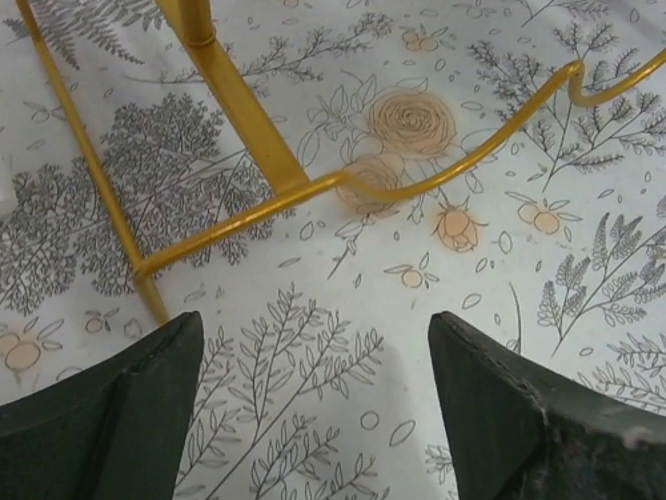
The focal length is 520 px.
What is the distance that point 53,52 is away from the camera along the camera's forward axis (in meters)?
0.23

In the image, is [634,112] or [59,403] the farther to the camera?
[634,112]

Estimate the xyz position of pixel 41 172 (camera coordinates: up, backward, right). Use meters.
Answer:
(0.031, -0.204, -0.116)

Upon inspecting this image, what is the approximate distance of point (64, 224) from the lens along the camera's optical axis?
0.638 ft

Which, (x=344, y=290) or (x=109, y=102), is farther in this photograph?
(x=109, y=102)

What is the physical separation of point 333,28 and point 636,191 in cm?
15.8

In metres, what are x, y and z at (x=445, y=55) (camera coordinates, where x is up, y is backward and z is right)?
(0.094, -0.256, 0.054)

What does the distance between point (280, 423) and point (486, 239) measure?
10.7 centimetres

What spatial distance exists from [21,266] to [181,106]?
0.304 feet

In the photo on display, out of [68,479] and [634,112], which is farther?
[634,112]

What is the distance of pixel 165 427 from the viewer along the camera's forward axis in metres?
0.12

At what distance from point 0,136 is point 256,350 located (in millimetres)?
140

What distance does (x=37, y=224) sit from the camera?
19.3 cm

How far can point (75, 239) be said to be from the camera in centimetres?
19.2

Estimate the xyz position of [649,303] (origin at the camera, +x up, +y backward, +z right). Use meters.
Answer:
(-0.021, -0.203, 0.122)

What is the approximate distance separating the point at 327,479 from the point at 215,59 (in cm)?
14.3

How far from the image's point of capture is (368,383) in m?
0.18

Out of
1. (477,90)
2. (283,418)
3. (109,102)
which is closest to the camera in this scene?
(283,418)

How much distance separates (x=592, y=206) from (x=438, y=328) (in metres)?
0.10

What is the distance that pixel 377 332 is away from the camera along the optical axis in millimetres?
186

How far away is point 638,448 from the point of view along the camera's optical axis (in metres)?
0.06

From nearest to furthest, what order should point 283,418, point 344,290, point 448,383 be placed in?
point 448,383, point 283,418, point 344,290

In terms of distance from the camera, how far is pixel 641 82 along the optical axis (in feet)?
0.85
